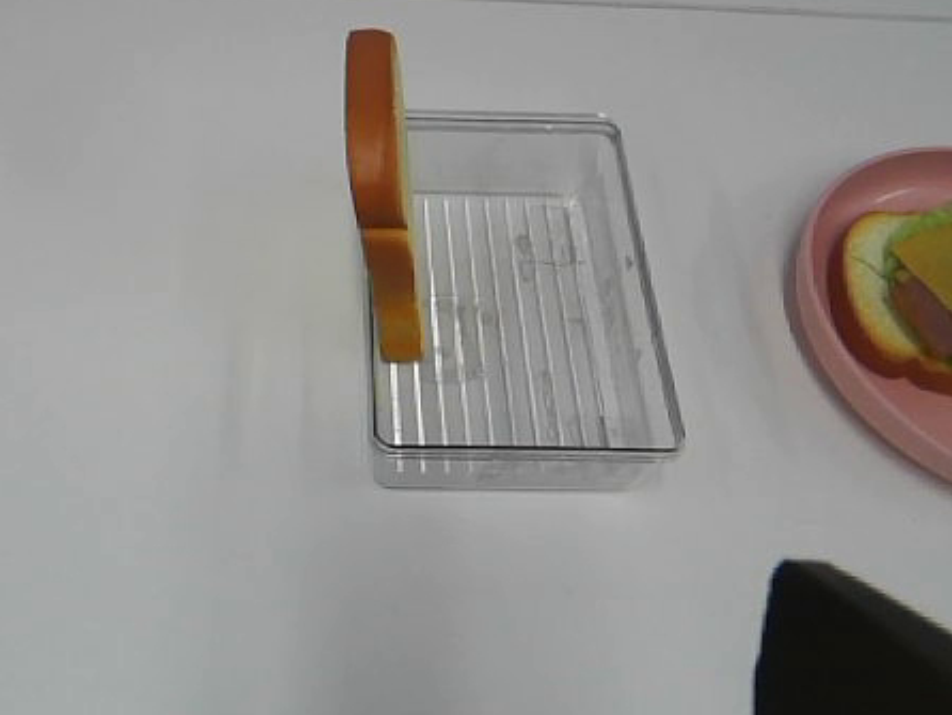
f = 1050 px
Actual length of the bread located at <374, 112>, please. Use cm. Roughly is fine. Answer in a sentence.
I'd guess 15 centimetres.
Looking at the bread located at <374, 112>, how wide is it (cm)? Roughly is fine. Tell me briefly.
Just about 2 centimetres.
